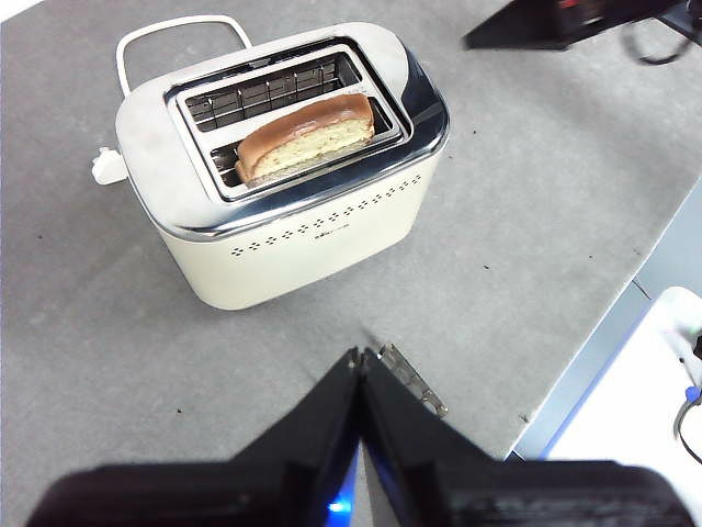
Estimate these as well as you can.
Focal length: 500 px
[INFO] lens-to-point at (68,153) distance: 0.569m
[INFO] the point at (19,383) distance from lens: 0.463m
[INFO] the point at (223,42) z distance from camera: 0.656m
